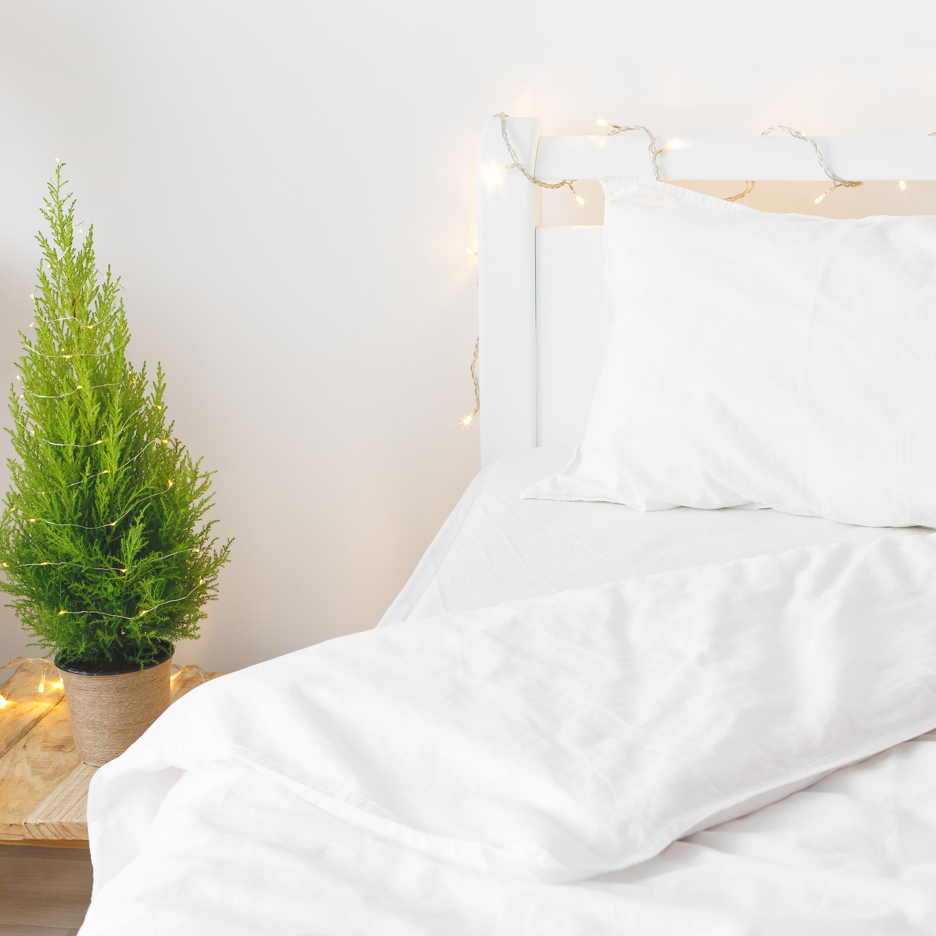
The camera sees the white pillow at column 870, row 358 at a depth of 2.31 m.
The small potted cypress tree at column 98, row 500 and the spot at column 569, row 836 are 1.08 m apart.
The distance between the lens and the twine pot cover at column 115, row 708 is 2.51 m.
